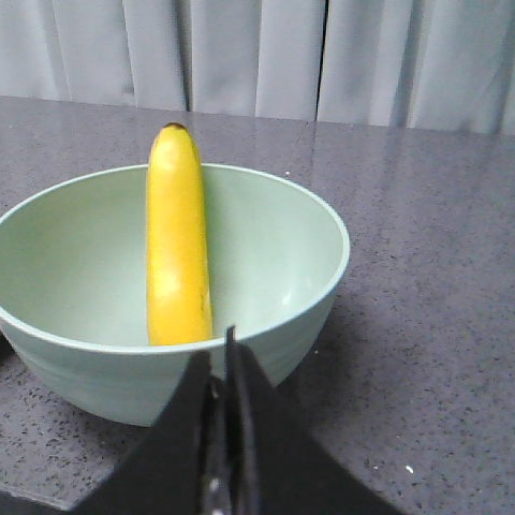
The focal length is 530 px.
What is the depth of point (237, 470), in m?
0.088
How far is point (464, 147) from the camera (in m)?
0.670
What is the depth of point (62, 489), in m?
0.266
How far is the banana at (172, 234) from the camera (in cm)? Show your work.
True size: about 3.8 cm
Endpoints: (147, 234), (206, 234)
Apparent size = 206 - 147 = 59 px
Distance from the camera = focal length * true size / apparent size = 530 * 3.8 / 59 = 34.1 cm
